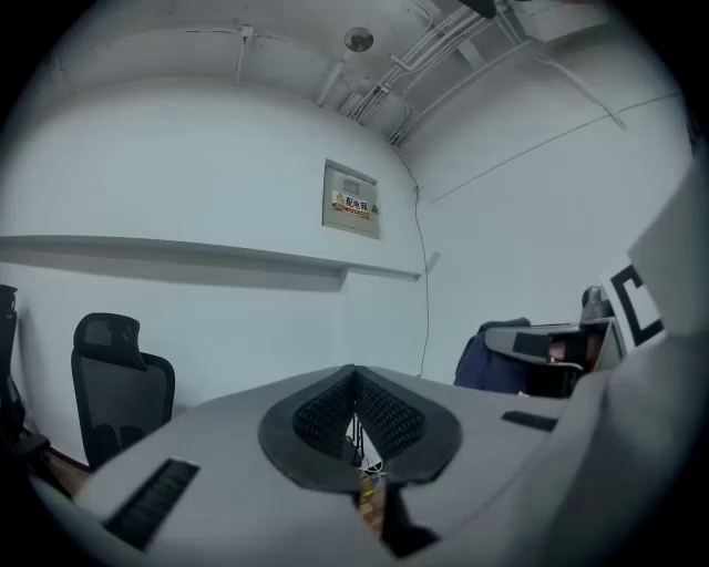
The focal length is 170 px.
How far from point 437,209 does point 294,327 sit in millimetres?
1442

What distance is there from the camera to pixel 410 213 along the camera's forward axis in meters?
1.386

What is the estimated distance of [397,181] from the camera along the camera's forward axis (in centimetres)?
140.4

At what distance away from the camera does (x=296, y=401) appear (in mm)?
61

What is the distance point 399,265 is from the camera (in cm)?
117.3

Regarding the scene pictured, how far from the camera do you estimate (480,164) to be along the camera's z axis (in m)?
0.962

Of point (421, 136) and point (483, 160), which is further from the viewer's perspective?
point (421, 136)

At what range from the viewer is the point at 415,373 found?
1.177 metres

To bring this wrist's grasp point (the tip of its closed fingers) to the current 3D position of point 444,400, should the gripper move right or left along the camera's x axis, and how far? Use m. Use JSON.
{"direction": "right", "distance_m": 0.030}

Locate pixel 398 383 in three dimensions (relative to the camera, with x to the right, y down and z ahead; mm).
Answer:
(23, 53, 79)

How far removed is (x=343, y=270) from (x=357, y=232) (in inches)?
11.12

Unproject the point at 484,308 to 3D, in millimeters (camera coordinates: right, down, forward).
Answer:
(880, 167, 958)

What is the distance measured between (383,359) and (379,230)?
0.908 metres

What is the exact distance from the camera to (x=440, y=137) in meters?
1.218

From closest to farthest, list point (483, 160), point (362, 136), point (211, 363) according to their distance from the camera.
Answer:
1. point (211, 363)
2. point (483, 160)
3. point (362, 136)

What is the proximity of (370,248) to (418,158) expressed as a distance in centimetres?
127.7

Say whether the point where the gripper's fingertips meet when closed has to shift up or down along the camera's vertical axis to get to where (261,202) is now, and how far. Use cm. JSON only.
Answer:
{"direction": "up", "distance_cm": 47.5}

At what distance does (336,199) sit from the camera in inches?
41.40

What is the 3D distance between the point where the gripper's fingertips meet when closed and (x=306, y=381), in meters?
0.044

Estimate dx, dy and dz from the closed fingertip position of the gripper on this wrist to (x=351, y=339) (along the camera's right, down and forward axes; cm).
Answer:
(-2.4, 27.2, 83.5)

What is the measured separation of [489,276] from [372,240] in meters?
0.833

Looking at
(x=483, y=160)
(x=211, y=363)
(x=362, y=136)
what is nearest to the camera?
(x=211, y=363)

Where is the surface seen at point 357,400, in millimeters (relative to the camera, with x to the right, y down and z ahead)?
(2, 77, 97)

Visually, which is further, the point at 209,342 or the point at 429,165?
the point at 429,165

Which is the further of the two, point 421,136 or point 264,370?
point 421,136

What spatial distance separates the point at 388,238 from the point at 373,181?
0.538 m

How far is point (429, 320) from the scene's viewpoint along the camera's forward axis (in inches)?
50.89
